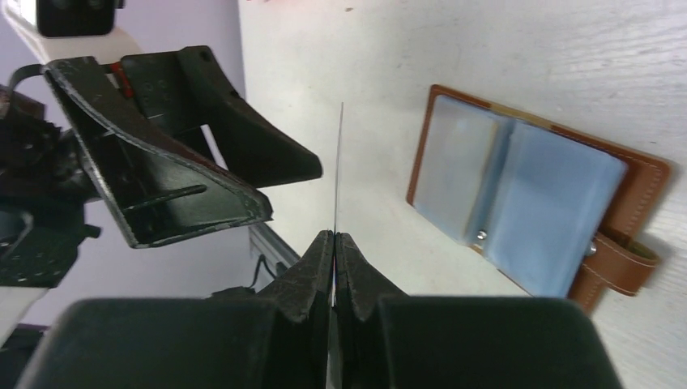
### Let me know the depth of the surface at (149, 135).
17.2 cm

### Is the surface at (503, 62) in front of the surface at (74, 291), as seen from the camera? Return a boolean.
true

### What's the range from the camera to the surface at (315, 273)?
9.4 cm

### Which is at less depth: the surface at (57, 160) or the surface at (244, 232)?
the surface at (57, 160)

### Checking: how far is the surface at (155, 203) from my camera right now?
19.1 cm

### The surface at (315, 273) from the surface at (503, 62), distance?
19.7 cm

